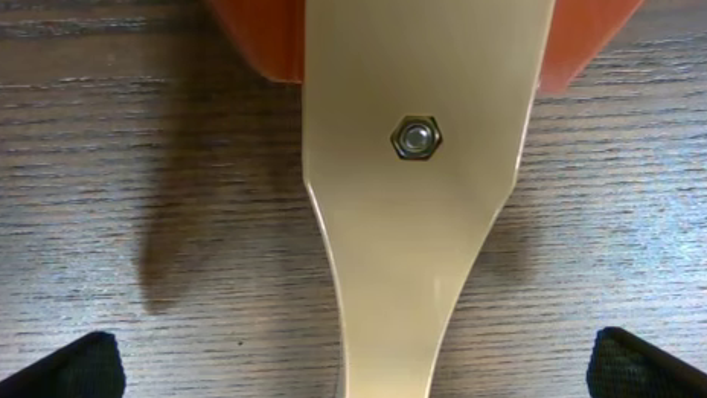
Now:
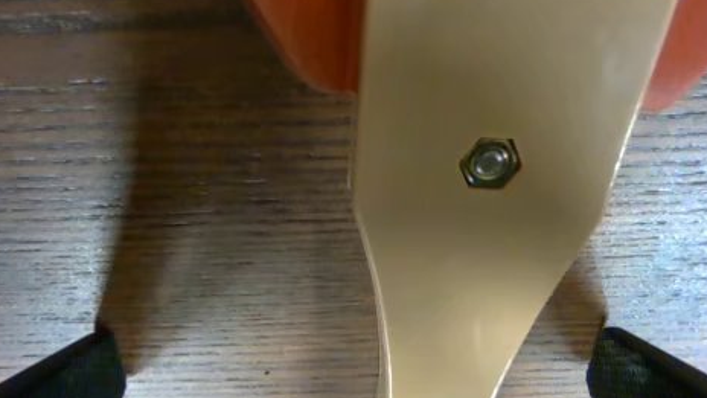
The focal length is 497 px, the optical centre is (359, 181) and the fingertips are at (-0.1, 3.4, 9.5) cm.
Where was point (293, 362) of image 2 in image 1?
[264, 332]
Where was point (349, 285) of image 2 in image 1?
[310, 258]
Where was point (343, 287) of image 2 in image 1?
[305, 260]
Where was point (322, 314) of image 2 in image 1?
[287, 286]
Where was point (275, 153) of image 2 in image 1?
[240, 139]
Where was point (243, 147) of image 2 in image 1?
[212, 134]
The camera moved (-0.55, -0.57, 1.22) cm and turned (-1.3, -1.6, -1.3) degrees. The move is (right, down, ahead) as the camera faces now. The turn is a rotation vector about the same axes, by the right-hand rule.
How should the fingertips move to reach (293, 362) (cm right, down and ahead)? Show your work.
Match in image 1: (264, 332)
Lens distortion: small
Without the rotation = (264, 332) rotated by (1.3, 1.6, 1.3) degrees = (276, 317)
Disparity in y = 317 - 362 = -45 px
Pixels from centre = 317 - 181 = 136 px
Depth = (focal length * move down - pixels from centre * move ahead) / disparity = (497 * (-0.57) - 136 * 1.22) / (-45) = (-283.29 - 165.92) / (-45) = -449.21 / (-45) = 10.0 cm
Right of the camera = (x - centre x) * depth / focal length = (293 - 359) * 10.0 / 497 = -1.3 cm
Down from the camera = (y - centre y) * depth / focal length = (362 - 181) * 10.0 / 497 = 3.6 cm
Offset = (right, down, depth) - fingertips = (-1.3, 3.6, 10.0) - (-0.1, 3.4, 9.5) = (-1.2, 0.2, 0.5) cm
Would the fingertips close on that exact spot? yes
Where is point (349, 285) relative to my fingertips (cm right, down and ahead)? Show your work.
Match in image 1: (310, 258)
Lens distortion: small
Without the rotation = (310, 258) rotated by (1.3, 1.6, 1.3) degrees = (323, 245)
Disparity in y = 245 - 285 = -40 px
Pixels from centre = 245 - 181 = 64 px
Depth = (focal length * move down - pixels from centre * move ahead) / disparity = (497 * (-0.57) - 64 * 1.22) / (-40) = (-283.29 - 78.08) / (-40) = -361.37 / (-40) = 9.0 cm
Right of the camera = (x - centre x) * depth / focal length = (349 - 359) * 9.0 / 497 = -0.2 cm
Down from the camera = (y - centre y) * depth / focal length = (285 - 181) * 9.0 / 497 = 1.9 cm
Offset = (right, down, depth) - fingertips = (-0.2, 1.9, 9.0) - (-0.1, 3.4, 9.5) = (-0.1, -1.5, -0.5) cm
Would the fingertips close on that exact spot? maybe
